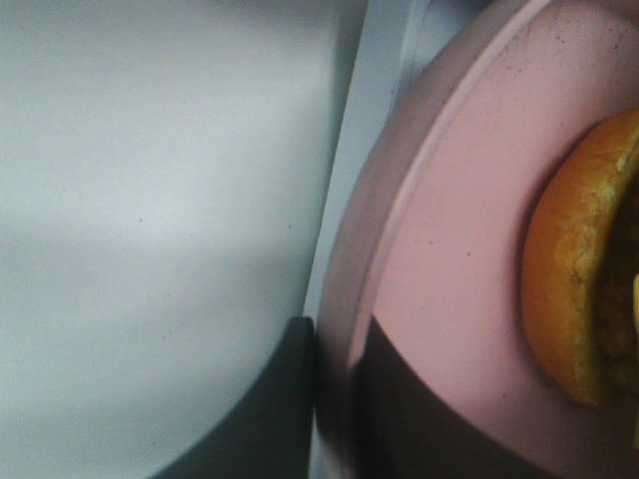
Input: Does the spot at (48, 67) appear closer to the camera than the pink plate near (449, 221) in this picture? Reply YES or NO.
Output: NO.
Input: how far away is the spot at (129, 390) from the camera in this shot
Measure in m. No need to be exact. Reply in plain English.
Output: Measured from the camera, the spot at (129, 390) is 0.20 meters away.
Input: Estimate how far from the lens the spot at (412, 419) is. Measure in m. No need to be exact. Reply in plain English.
Output: Relative to the camera, the spot at (412, 419) sits at a depth of 0.08 meters.
Input: The spot at (48, 67) and the pink plate near (449, 221): distance, in m? No need to be exact. Reply in plain English.
Output: A straight line from the spot at (48, 67) to the pink plate near (449, 221) would be 0.14 meters long.
Input: What's the depth of the spot at (392, 397) in this frame, in m? No need to be exact. Reply in plain English.
Output: Along the camera's viewing axis, the spot at (392, 397) is 0.08 meters out.
Input: Camera distance of the spot at (220, 269), in m? No need to be exact. Reply in plain English.
Output: The z-distance from the camera to the spot at (220, 269) is 0.21 meters.
